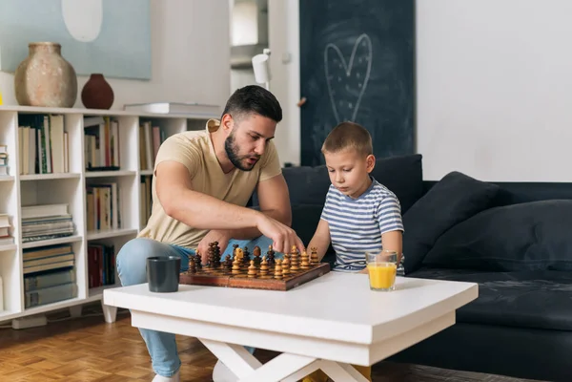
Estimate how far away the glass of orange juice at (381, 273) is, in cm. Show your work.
Edges: (383, 250), (383, 290)
Actual size ≈ 9.2 cm
Size in pixels = 290 - 250 = 40 px
Focal length ≈ 740 px
Depth = focal length × actual size / size in pixels = 740 × 9.2 / 40 = 170.2 cm
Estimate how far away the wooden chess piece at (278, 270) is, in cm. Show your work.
Edges: (278, 258), (278, 278)
Actual size ≈ 4.9 cm
Size in pixels = 278 - 258 = 20 px
Depth = focal length × actual size / size in pixels = 740 × 4.9 / 20 = 181.3 cm
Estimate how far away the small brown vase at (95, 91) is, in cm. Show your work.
Edges: (97, 73), (97, 109)
Actual size ≈ 17.9 cm
Size in pixels = 109 - 73 = 36 px
Depth = focal length × actual size / size in pixels = 740 × 17.9 / 36 = 367.9 cm
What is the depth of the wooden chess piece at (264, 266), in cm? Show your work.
Edges: (264, 255), (263, 276)
Actual size ≈ 5.1 cm
Size in pixels = √((264 - 263)² + (276 - 255)²) = 21 px
Depth = focal length × actual size / size in pixels = 740 × 5.1 / 21 = 179.7 cm
